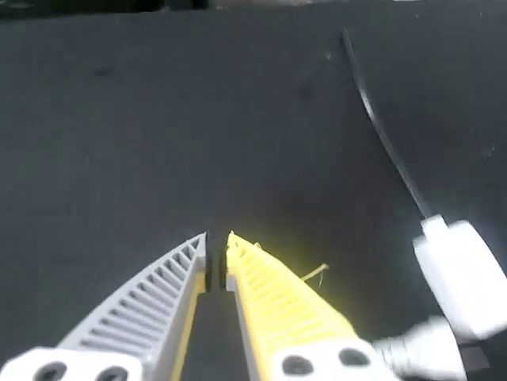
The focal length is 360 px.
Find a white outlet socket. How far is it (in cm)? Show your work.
Pixel: (466, 275)
Edges: (433, 216), (494, 333)
Size in the image = √((494 - 433)² + (333 - 216)²) = 132 px
Real size ≈ 6.3 cm
Distance = focal length × real size / size in the image = 360 × 6.3 / 132 = 17.2 cm
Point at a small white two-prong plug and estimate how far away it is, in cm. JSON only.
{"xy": [412, 358], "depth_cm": 17.0}
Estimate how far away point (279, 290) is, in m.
0.098
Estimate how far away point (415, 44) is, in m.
0.214
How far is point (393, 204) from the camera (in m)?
0.192
